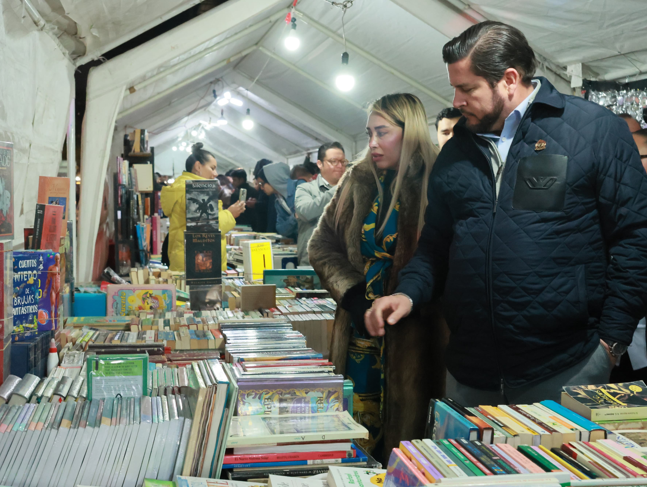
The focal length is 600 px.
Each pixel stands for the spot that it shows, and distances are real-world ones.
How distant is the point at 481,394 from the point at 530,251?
459mm

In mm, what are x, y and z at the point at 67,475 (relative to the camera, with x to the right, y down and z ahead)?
(-571, 519, 1318)

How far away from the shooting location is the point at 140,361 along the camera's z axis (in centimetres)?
154

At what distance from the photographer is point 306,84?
8.85 metres

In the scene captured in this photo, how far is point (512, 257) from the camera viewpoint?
162 cm

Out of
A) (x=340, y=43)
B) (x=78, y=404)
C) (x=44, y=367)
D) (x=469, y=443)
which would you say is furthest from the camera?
(x=340, y=43)

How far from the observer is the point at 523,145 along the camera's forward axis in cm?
167

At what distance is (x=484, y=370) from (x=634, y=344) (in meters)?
1.29

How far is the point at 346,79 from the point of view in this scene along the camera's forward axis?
706cm

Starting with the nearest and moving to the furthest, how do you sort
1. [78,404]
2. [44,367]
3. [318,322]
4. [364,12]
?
[78,404] < [44,367] < [318,322] < [364,12]

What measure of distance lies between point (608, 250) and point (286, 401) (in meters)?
0.97

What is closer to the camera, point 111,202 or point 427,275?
point 427,275

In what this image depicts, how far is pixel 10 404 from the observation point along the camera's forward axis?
1424mm

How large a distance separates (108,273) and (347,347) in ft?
10.2

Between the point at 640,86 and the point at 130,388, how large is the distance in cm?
398

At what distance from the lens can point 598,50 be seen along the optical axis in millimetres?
4203

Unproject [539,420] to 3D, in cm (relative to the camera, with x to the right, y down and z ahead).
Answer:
(45, 37, 126)

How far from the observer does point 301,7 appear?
6340mm

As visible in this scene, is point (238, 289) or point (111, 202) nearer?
point (238, 289)

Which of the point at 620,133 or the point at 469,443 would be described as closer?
the point at 469,443

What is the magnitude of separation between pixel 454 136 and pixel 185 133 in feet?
46.0

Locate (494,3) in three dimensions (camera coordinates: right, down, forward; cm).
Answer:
(120, -168, 426)

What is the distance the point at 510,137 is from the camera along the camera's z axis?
1736 millimetres
